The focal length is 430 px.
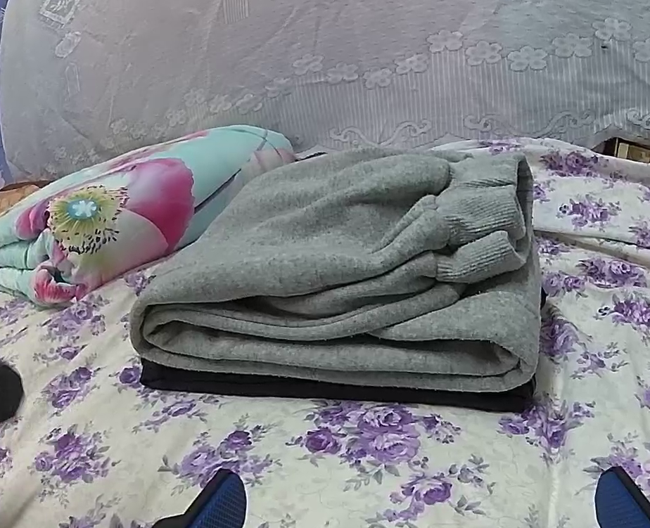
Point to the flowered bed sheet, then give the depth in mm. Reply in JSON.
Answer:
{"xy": [419, 505], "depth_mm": 158}

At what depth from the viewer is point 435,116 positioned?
58.7 cm

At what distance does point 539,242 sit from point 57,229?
0.493 metres

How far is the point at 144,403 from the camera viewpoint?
0.260 m

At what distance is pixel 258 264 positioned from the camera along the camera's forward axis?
228 mm

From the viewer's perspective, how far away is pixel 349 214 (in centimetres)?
27.4

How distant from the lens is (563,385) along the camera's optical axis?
223mm

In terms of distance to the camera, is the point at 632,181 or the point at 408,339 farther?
the point at 632,181

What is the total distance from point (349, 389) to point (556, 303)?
0.193 meters

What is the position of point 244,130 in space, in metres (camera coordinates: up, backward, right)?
(0.216, -0.670, -0.135)

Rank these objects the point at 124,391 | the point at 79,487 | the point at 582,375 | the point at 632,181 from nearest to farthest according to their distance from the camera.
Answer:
1. the point at 79,487
2. the point at 582,375
3. the point at 124,391
4. the point at 632,181

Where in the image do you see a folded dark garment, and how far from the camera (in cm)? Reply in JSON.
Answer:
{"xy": [342, 389], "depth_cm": 24.3}

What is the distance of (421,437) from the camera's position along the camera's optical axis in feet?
0.651

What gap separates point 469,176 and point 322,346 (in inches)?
5.34

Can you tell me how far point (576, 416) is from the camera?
0.640 feet

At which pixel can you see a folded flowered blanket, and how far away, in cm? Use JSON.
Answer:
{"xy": [124, 217], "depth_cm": 42.8}

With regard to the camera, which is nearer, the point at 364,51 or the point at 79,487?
the point at 79,487

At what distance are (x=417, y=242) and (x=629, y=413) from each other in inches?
6.12

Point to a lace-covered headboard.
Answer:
(419, 13)

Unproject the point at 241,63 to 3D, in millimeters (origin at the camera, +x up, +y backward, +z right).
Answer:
(352, -696, -159)

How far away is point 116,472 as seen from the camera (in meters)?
0.198
